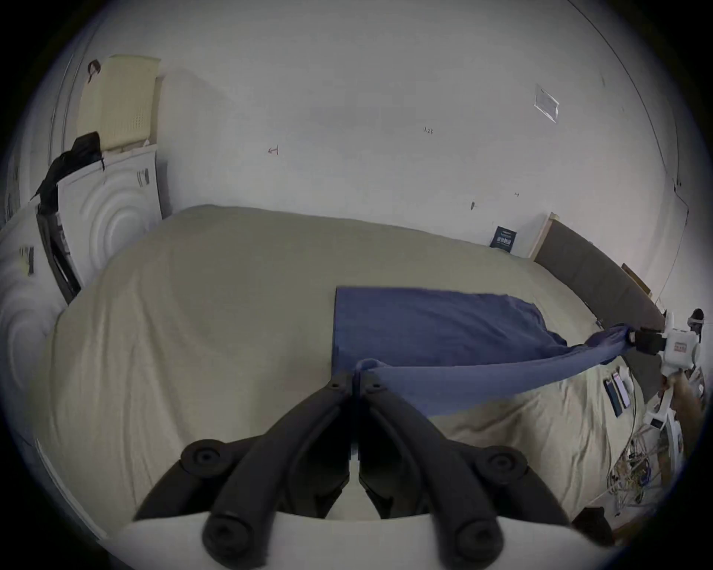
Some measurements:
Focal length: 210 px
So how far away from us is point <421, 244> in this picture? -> 0.783 meters
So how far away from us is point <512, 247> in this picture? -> 1.070 meters
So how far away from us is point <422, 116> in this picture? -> 0.669 meters
